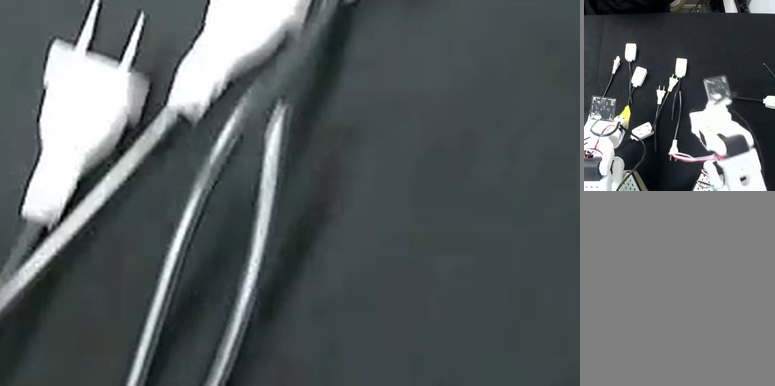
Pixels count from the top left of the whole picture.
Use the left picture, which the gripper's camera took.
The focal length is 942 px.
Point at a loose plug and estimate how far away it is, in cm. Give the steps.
Location: (83, 105)
Opposite edges: (42, 106), (139, 122)
Size in the image = √((139 - 42)² + (122 - 106)²) = 98 px
Real size ≈ 2.3 cm
Depth = focal length · real size / size in the image = 942 · 2.3 / 98 = 22.1 cm
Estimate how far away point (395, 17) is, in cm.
22.5
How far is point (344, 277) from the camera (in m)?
0.21
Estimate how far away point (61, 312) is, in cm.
22.1
